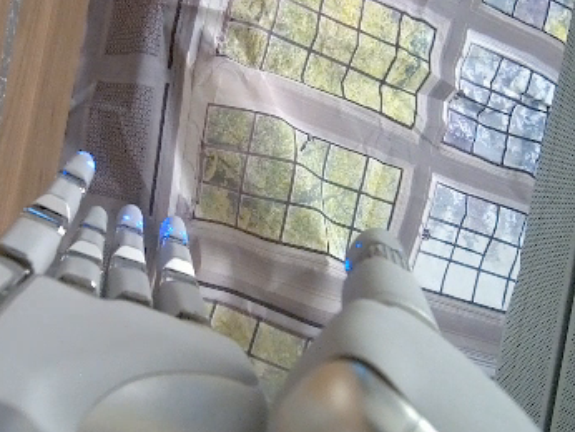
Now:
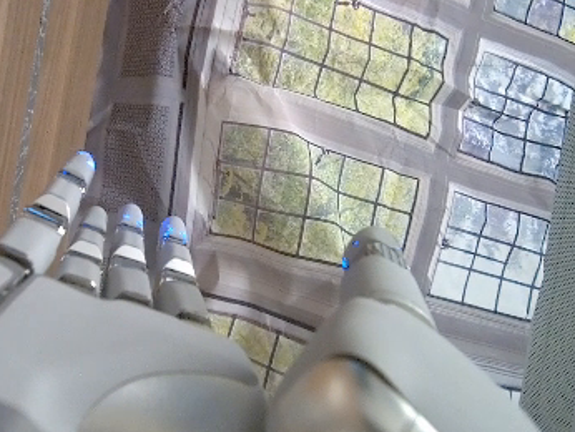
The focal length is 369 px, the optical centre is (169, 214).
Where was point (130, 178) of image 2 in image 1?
[113, 159]
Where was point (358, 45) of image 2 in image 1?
[346, 31]
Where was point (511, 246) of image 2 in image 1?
[489, 238]
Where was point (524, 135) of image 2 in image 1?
[506, 128]
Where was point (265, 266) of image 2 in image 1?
[247, 252]
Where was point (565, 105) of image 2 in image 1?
[547, 100]
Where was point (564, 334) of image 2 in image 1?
[536, 328]
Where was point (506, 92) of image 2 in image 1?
[490, 85]
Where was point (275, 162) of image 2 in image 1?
[260, 146]
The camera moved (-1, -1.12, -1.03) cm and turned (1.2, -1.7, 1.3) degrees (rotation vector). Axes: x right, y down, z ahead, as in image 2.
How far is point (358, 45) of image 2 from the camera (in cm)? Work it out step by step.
Match in image 1: (346, 31)
Lens distortion: small, but non-square pixels can throw off triangulation
Depth by eye ≈ 57.1 cm
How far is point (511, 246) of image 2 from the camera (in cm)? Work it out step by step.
Match in image 1: (489, 238)
Lens distortion: small
With the camera's turn undone = (489, 238) rotated by (-1.2, 1.7, -1.3) degrees = (510, 239)
Disparity in y = 239 − 246 = -7 px, too small to triangulate
Depth by eye ≈ 62.3 cm
